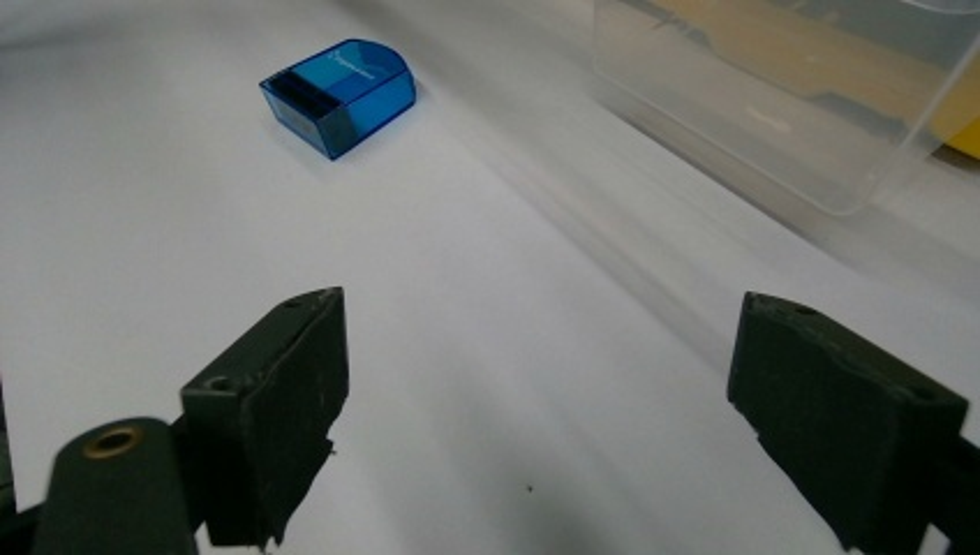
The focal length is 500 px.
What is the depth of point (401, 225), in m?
0.201
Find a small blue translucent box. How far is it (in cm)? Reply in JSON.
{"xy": [340, 93], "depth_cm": 22.8}
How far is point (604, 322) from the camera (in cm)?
16.6
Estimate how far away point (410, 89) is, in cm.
24.0
